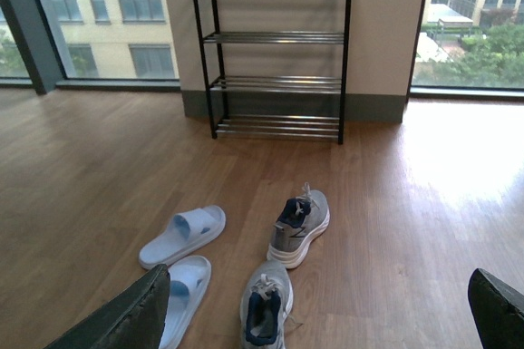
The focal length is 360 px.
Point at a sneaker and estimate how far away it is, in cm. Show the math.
Location: (305, 217)
Edges: (280, 215), (313, 238)
Size in pixels = √((313 - 280)² + (238 - 215)²) = 40 px
True size ≈ 9.7 cm
Distance from the camera = focal length · true size / size in pixels = 360 · 9.7 / 40 = 87.3 cm
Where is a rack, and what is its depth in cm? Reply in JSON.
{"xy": [315, 126], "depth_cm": 152.3}
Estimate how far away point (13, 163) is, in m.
1.27
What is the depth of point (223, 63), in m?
1.46
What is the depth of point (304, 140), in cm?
142.2
